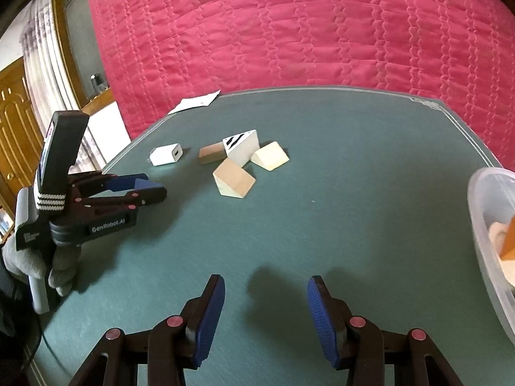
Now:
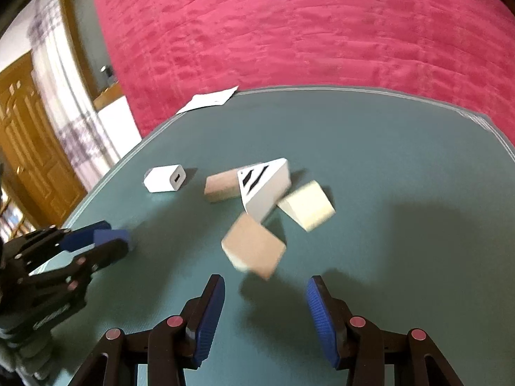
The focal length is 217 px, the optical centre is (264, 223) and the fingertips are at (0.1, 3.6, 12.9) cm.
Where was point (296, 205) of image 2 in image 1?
[261, 155]
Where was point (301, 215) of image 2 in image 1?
[265, 161]
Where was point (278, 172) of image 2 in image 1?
[250, 136]
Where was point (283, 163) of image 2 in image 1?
[253, 131]
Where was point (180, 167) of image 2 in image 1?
[178, 145]
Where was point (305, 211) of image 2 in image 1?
[269, 159]
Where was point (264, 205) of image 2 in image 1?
[241, 157]
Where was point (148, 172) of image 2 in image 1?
[152, 151]
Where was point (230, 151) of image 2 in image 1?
[216, 135]
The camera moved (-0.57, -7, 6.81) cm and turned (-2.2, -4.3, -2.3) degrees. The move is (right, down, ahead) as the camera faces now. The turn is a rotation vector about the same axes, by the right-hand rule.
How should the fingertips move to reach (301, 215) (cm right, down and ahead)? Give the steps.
Same point in image 1: (265, 161)
Lens distortion: small
Without the rotation = (265, 161) rotated by (2.2, 4.3, 2.3) degrees = (284, 152)
Parallax in y = 152 - 215 = -63 px
Pixels from centre = 152 - 223 = -71 px
Depth = (focal length * move down - pixels from centre * move ahead) / parallax = (217 * (-7) - (-71) * 6.81) / (-63) = (-1519 - (-483.51)) / (-63) = -1035.49 / (-63) = 16.4 cm
Right of the camera = (x - centre x) * depth / focal length = (301 - 264) * 16.4 / 217 = 2.8 cm
Down from the camera = (y - centre y) * depth / focal length = (215 - 223) * 16.4 / 217 = -0.6 cm
Offset = (right, down, depth) - fingertips = (2.8, -0.6, 16.4) - (0.1, 3.6, 12.9) = (2.7, -4.2, 3.5) cm
Between the fingers? no
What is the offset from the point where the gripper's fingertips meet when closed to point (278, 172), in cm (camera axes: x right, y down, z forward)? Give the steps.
Same point in image 1: (250, 136)
Lens distortion: too large to triangulate
Depth ~ 16.9 cm
Right of the camera = (x - centre x) * depth / focal length = (278 - 264) * 16.9 / 217 = 1.1 cm
Down from the camera = (y - centre y) * depth / focal length = (172 - 223) * 16.9 / 217 = -4.0 cm
Offset = (right, down, depth) - fingertips = (1.1, -4.0, 16.9) - (0.1, 3.6, 12.9) = (1.0, -7.6, 4.0) cm
Between the fingers? no
